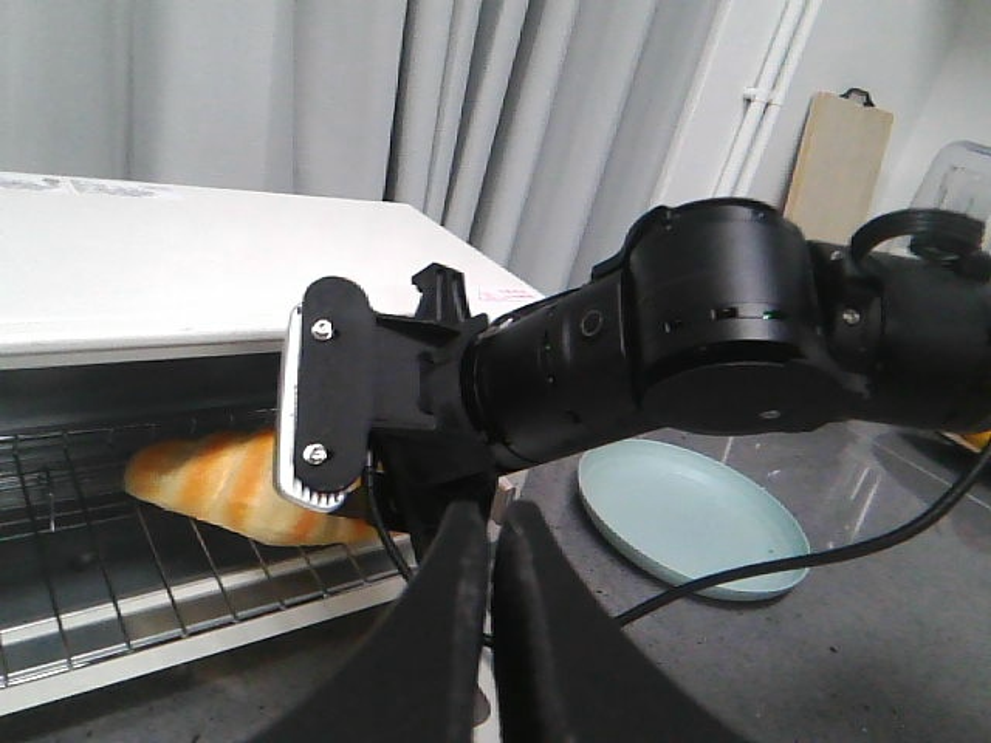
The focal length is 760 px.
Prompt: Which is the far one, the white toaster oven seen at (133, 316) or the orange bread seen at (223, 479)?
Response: The orange bread

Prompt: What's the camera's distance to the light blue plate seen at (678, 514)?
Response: Around 630mm

